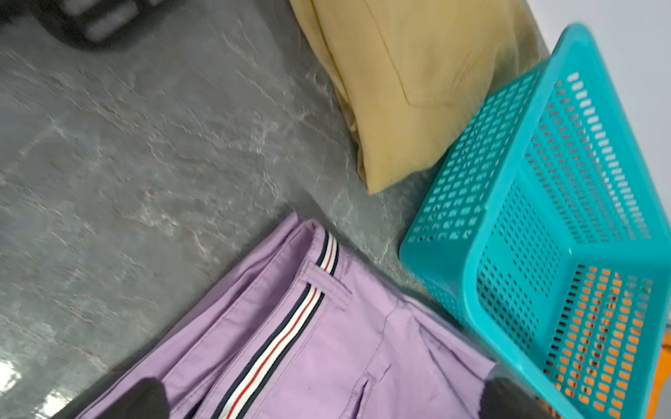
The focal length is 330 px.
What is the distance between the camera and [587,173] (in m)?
0.39

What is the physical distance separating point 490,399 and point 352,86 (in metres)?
0.20

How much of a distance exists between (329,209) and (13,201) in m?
0.20

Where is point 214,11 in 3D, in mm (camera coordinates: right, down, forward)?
(-86, -130, 225)

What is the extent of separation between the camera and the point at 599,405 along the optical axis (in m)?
0.38

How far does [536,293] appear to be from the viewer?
17.58 inches

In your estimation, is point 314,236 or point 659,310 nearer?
point 314,236

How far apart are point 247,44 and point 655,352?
509 mm

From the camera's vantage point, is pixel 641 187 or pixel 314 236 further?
pixel 641 187

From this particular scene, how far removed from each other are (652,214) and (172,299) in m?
0.50

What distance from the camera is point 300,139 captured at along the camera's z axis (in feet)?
0.87

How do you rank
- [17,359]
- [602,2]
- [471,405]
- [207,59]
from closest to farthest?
1. [17,359]
2. [207,59]
3. [471,405]
4. [602,2]

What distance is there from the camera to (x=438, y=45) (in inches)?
11.35

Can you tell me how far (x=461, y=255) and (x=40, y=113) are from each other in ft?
0.86

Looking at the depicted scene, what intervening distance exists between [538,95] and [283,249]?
0.717ft

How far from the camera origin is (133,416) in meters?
0.08

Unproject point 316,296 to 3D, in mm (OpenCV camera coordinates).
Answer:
(-14, 57, 230)

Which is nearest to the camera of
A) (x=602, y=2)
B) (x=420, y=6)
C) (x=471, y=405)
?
(x=420, y=6)

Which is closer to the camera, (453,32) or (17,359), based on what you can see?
(17,359)

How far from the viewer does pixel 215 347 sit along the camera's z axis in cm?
20.9

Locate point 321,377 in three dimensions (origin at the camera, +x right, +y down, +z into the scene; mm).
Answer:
(-11, 114, 241)

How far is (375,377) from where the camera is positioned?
26.8 centimetres

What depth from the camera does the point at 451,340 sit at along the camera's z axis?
0.30 m
